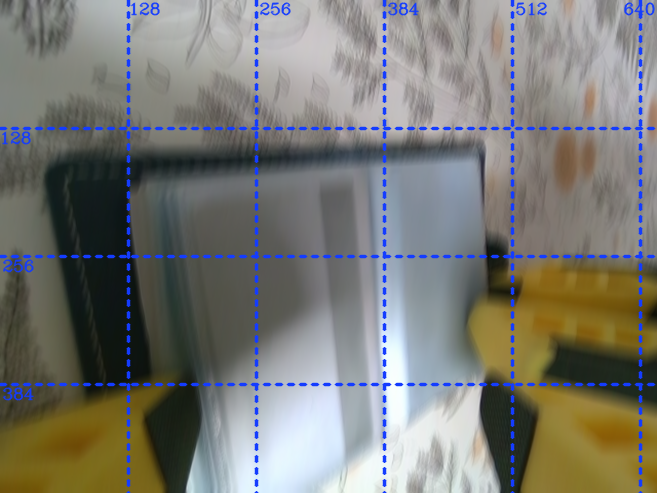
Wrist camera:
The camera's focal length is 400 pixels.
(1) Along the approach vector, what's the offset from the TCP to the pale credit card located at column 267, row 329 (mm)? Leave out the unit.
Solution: 11
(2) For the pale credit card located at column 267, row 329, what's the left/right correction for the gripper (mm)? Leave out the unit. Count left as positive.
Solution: 18
